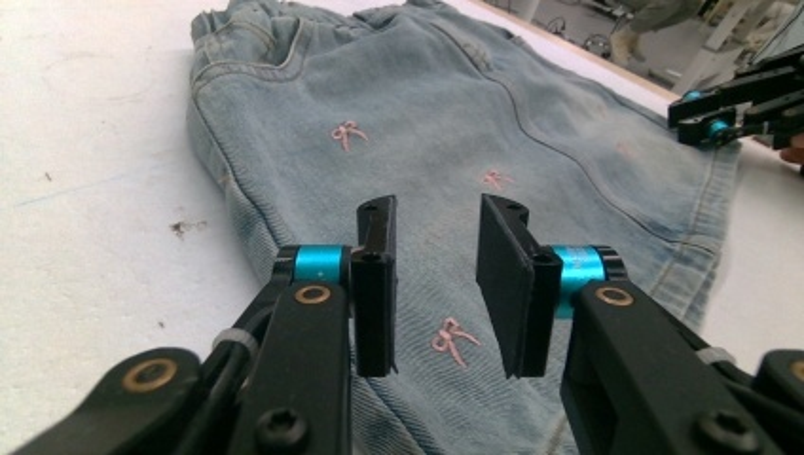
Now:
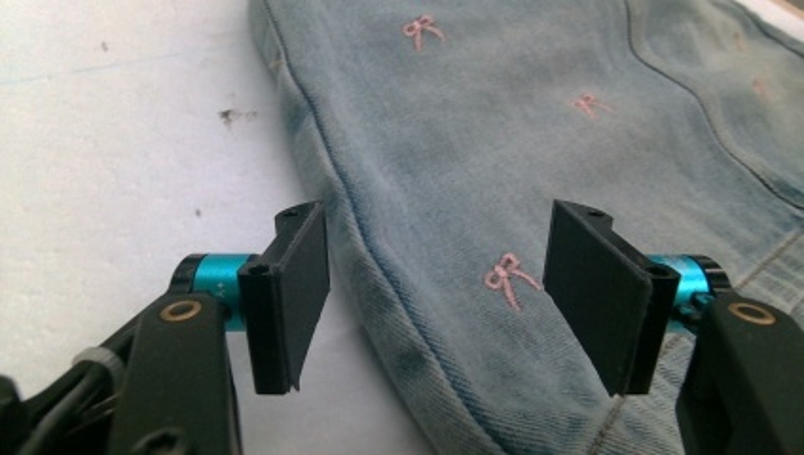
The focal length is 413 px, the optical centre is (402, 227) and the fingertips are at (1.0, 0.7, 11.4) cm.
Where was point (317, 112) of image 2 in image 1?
[267, 218]
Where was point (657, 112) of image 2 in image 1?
[549, 179]
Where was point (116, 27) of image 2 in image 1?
[58, 157]
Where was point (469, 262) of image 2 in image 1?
[417, 331]
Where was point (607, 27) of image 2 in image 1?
[499, 114]
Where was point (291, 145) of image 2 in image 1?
[243, 248]
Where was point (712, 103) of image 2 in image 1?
[589, 165]
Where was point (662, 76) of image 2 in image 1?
[548, 148]
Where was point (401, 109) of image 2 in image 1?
[338, 203]
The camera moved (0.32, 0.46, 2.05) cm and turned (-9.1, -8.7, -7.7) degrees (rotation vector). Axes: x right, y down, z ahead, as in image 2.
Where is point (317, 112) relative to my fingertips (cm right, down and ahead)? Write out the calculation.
In image 1: (267, 218)
Lens distortion: small
Corrected for the turn = (267, 218) rotated by (9.1, 8.7, 7.7) degrees = (338, 140)
Parallax in y = 140 − 112 = 28 px
Pixels from centre = 140 − 227 = -87 px
Depth = (focal length × move down − pixels from centre × move ahead) ÷ parallax = (413 × 0.46 − (-87) × 2.05) ÷ 28 = (189.98 − (-178.35)) ÷ 28 = 368.33 ÷ 28 = 13.2 cm
Right of the camera = (x − centre x) × depth ÷ focal length = (317 − 402) × 13.2 ÷ 413 = -2.7 cm
Down from the camera = (y − centre y) × depth ÷ focal length = (112 − 227) × 13.2 ÷ 413 = -3.7 cm
From the fingertips = (right, down, depth) − fingertips = (-2.7, -3.7, 13.2) − (1.0, 0.7, 11.4) = (-3.7, -4.4, 1.8) cm
If I closed now, would that point be between the fingertips? no
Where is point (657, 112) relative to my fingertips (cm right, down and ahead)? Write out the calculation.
In image 1: (549, 179)
Lens distortion: small
Corrected for the turn = (549, 179) rotated by (9.1, 8.7, 7.7) degrees = (640, 132)
Parallax in y = 132 − 112 = 20 px
Pixels from centre = 132 − 227 = -95 px
Depth = (focal length × move down − pixels from centre × move ahead) ÷ parallax = (413 × 0.46 − (-95) × 2.05) ÷ 20 = (189.98 − (-194.75)) ÷ 20 = 384.73 ÷ 20 = 19.2 cm
Right of the camera ≈ 12.0 cm
Down from the camera ≈ -5.4 cm
From the fingertips = (right, down, depth) − fingertips = (12.0, -5.4, 19.2) − (1.0, 0.7, 11.4) = (11.0, -6.1, 7.8) cm
If I closed now, would that point be between the fingertips? no
